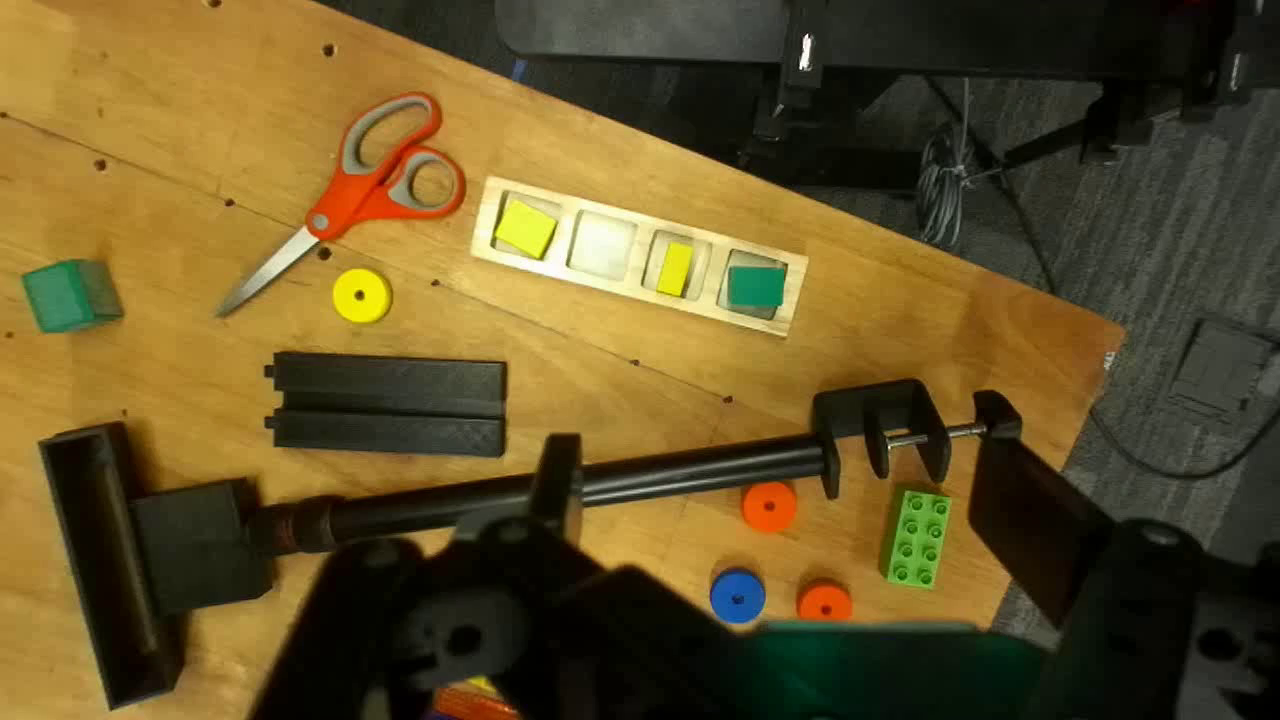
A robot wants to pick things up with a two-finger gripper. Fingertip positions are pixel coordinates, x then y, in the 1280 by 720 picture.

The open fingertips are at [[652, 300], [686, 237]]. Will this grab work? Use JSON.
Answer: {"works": true}

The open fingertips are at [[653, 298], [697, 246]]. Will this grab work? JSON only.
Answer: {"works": true}

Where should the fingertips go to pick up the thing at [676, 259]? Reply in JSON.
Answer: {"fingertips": [[646, 263], [700, 279]]}

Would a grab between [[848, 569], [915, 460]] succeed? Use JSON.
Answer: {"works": false, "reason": "slips"}

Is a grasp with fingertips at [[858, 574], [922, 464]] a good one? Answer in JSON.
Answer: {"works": false, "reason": "slips"}

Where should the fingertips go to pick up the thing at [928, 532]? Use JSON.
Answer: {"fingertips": [[871, 525], [949, 538]]}

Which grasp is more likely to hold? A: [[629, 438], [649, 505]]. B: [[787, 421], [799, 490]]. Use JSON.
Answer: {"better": "B", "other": "off_balance"}

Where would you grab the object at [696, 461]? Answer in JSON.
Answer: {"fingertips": [[753, 419], [764, 488]]}

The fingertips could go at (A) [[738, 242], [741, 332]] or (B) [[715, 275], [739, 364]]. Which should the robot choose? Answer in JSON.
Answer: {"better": "A", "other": "slips"}

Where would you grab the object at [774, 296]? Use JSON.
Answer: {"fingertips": [[752, 321], [753, 252]]}

